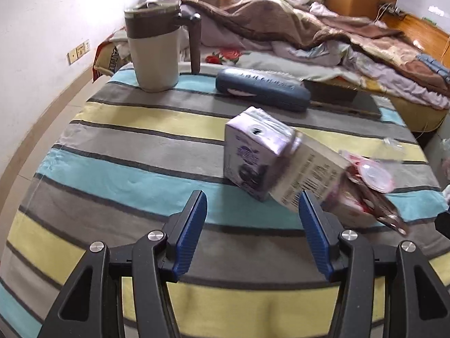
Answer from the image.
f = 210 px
Q1. A person stands in front of the camera, facing it. Which of their hands, right or left, is farther from the beige jug?
A1. Left

Q2. Suppose the beige jug gets flicked horizontally so it leaves the picture as soon as possible. Does it go right or left?
A2. Left

